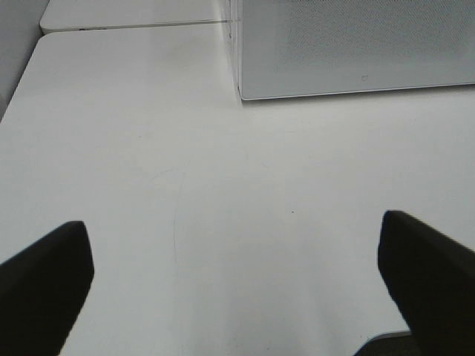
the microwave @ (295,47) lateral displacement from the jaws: Right: 7.9 centimetres
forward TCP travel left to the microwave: 37.2 centimetres
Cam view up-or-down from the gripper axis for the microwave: Up
